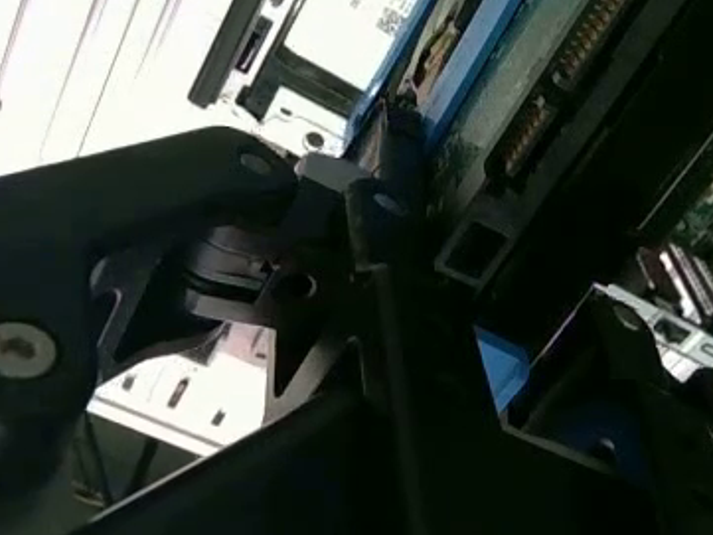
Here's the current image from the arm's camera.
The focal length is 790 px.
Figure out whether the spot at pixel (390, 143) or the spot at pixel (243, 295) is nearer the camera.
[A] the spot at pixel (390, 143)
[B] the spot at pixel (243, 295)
B
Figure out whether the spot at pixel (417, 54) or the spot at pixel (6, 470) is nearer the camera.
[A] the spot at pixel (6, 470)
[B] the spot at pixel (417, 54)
A
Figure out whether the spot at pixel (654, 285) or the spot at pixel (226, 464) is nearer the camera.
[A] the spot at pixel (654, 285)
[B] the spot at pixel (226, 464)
B
